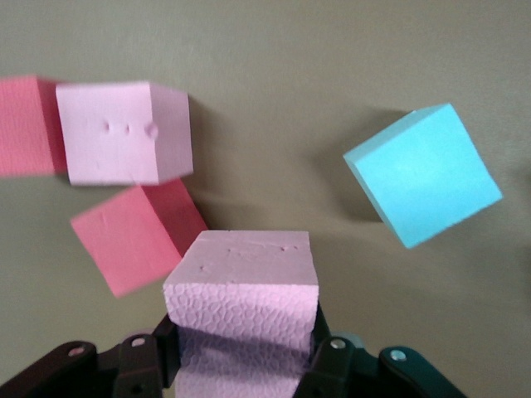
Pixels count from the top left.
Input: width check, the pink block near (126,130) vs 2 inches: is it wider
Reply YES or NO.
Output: YES.
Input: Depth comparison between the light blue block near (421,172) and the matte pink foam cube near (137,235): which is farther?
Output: The matte pink foam cube.
